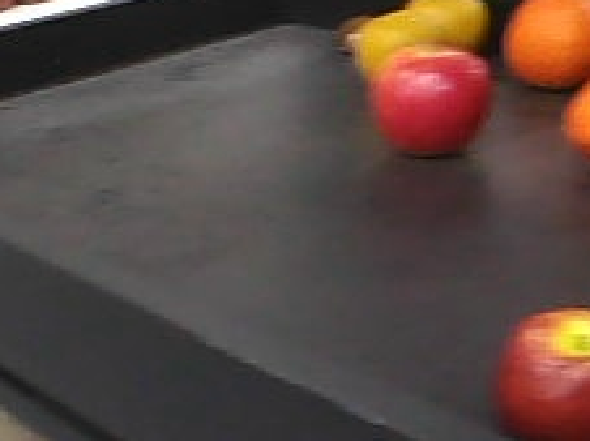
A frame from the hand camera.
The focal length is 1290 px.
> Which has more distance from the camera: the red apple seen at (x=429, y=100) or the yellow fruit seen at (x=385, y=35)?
The yellow fruit
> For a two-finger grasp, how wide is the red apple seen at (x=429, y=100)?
About 9.2 centimetres
